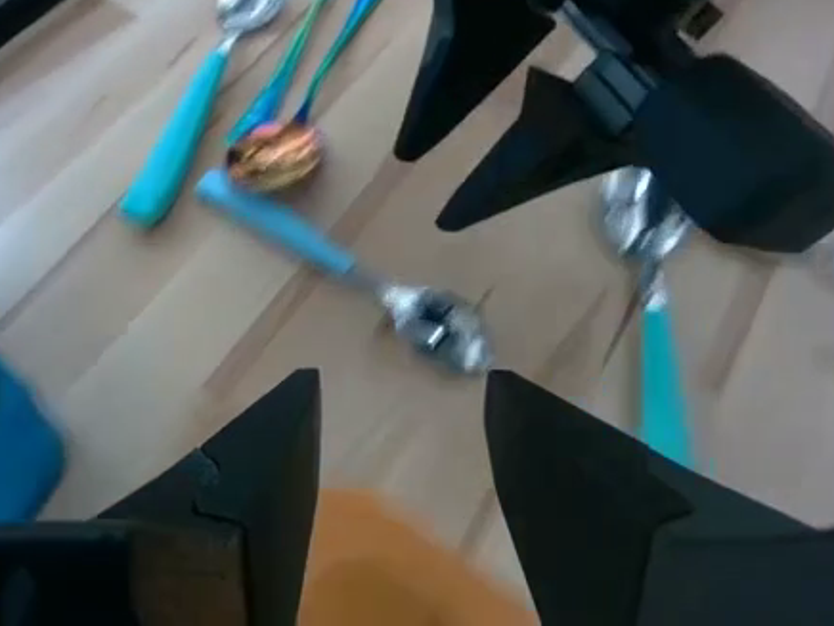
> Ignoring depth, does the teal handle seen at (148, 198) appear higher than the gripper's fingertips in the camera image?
Yes.
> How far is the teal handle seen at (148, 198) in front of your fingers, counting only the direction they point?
Around 18.4 cm.
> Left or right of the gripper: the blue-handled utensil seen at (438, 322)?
Right.
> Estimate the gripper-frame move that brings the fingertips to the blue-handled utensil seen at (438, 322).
2.8 cm right / 4.8 cm down / 14.5 cm forward.
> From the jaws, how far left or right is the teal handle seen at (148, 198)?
10.2 cm left.
